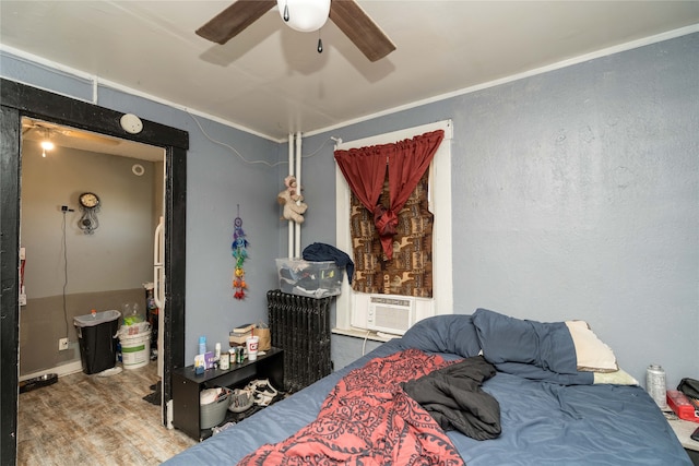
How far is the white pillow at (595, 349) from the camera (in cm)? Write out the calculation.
Edge pixels: (583, 320), (596, 372)
Physical span ~ 29.7 cm
Span in the image = sqrt((596 - 583)**2 + (372 - 320)**2) = 54 px
Focal length ~ 320 px
Depth = focal length * physical span / span in the image = 320 * 29.7 / 54 = 176.0 cm
